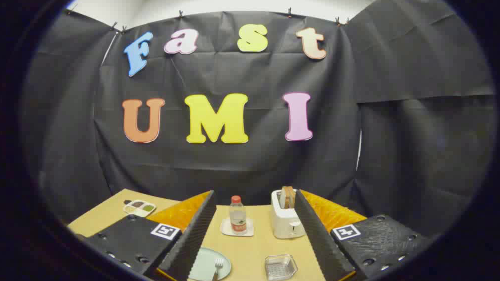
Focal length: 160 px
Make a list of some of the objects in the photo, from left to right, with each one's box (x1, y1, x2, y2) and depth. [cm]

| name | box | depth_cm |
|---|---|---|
| orange letter | [122, 98, 165, 143] | 79.6 |
| blue letter | [124, 32, 153, 77] | 81.1 |
| pink letter | [164, 29, 199, 54] | 86.1 |
| yellow letter | [185, 93, 248, 143] | 87.1 |
| white tray | [220, 217, 254, 237] | 51.5 |
| bottle with red cap | [229, 195, 247, 234] | 45.6 |
| yellow letter | [237, 24, 268, 52] | 90.8 |
| white toaster | [271, 190, 305, 239] | 41.8 |
| bread slice | [280, 186, 295, 209] | 51.9 |
| pink letter | [283, 92, 313, 141] | 88.0 |
| orange letter | [296, 28, 326, 60] | 91.9 |

